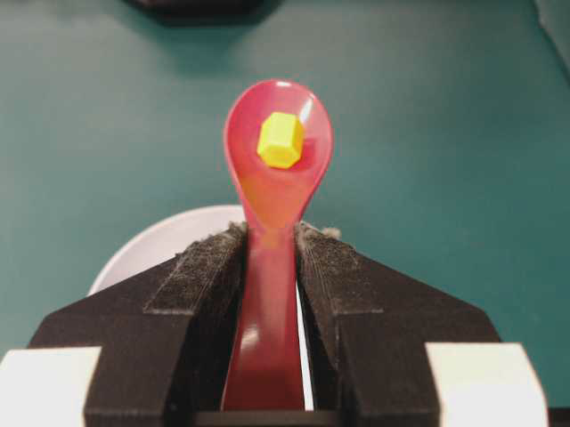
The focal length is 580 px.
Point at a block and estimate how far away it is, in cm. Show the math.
Pixel: (280, 146)
Edge pixels: (276, 167), (285, 113)
Span in pixels = √((285 − 276)² + (167 − 113)²) = 55 px
Real span ≈ 1.8 cm
Distance from the camera = focal length × real span ÷ span in pixels = 580 × 1.8 ÷ 55 = 19.0 cm
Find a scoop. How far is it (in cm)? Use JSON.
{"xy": [272, 313], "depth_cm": 13.1}
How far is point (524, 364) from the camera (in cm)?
7.4
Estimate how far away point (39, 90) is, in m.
0.516
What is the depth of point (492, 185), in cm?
47.2
